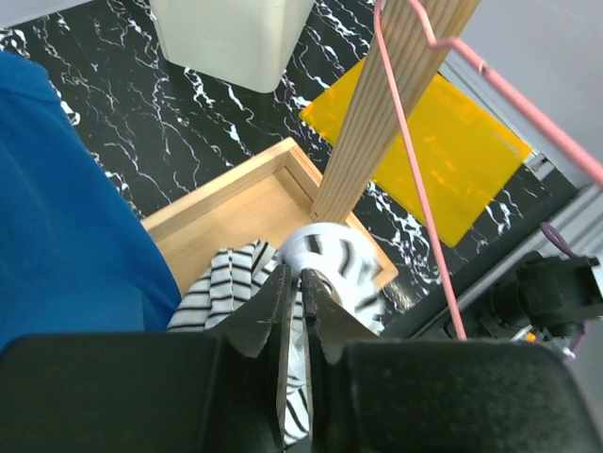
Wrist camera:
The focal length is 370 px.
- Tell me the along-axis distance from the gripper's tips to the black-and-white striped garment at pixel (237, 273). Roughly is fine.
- 16 centimetres more.
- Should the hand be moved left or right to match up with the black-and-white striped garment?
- From what I can see, left.
